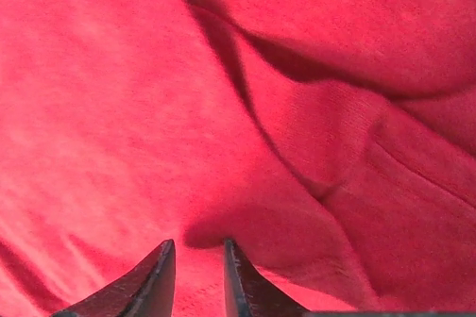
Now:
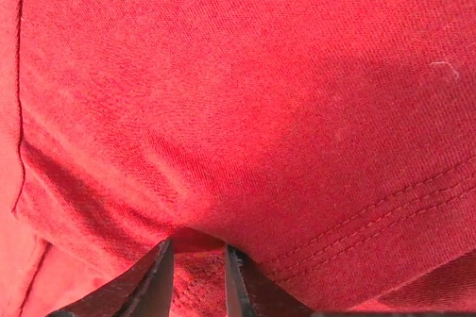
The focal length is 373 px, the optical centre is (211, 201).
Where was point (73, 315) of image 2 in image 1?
on the gripper
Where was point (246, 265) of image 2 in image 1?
on the gripper
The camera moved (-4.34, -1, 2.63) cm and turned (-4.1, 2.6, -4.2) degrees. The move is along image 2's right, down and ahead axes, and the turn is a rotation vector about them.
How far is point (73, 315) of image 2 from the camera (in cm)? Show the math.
Match in image 1: it moves with the camera, so can't triangulate
Depth ≈ 7.4 cm
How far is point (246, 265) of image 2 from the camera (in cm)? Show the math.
Match in image 1: it moves with the camera, so can't triangulate
Depth ≈ 11.3 cm
